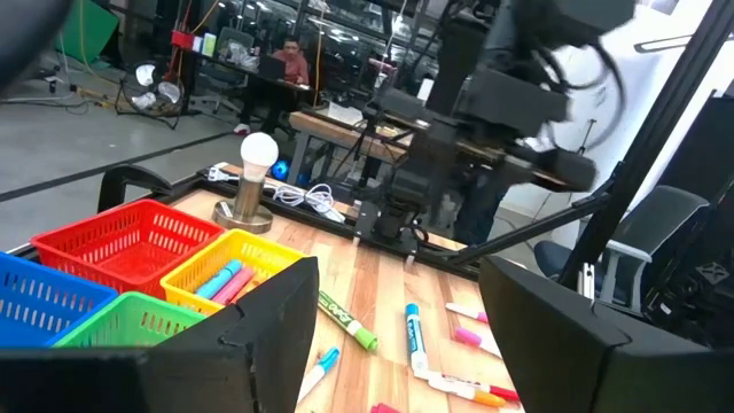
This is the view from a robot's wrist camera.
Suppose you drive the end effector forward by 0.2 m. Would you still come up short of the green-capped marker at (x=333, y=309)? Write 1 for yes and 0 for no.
1
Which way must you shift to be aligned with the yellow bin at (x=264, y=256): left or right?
left
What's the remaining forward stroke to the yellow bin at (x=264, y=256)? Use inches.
roughly 13.0 in
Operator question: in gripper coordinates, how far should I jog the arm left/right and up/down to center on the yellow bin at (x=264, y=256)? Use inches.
left by 5.8 in, down by 6.4 in
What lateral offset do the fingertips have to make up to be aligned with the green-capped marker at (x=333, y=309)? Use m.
left by 0.056 m
